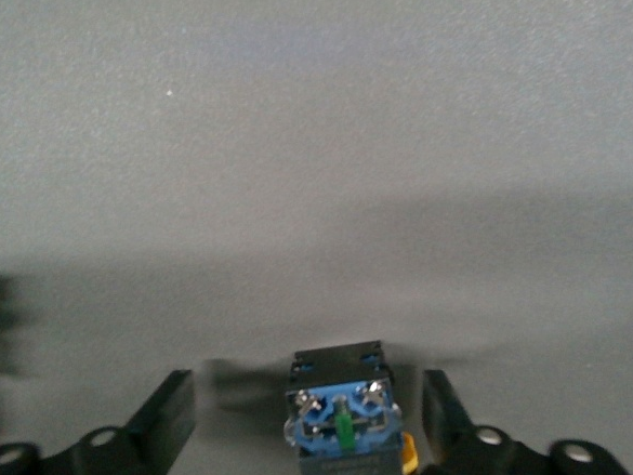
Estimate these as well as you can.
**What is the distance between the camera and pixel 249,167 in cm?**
14.8 centimeters

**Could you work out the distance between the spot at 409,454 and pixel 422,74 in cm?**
13.3 centimeters

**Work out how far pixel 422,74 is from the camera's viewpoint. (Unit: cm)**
14.0 centimeters

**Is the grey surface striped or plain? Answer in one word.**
Plain

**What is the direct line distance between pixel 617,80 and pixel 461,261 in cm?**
7.9 centimeters

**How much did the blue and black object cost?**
I can't tell its price from the photo.

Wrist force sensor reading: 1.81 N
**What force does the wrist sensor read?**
The wrist force sensor reads 1.81 N.

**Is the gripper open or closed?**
It is open

